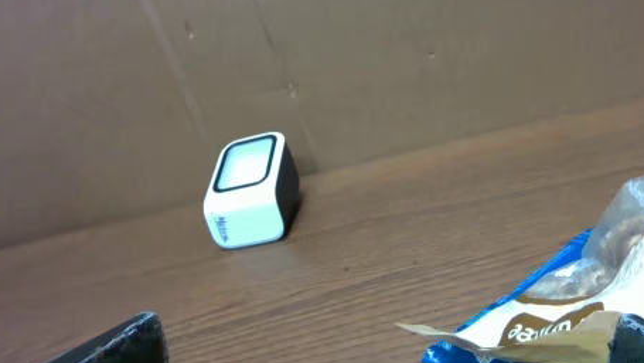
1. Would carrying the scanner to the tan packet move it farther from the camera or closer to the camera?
closer
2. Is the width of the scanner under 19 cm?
yes
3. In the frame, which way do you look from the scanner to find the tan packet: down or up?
down
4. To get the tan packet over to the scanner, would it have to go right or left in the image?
left
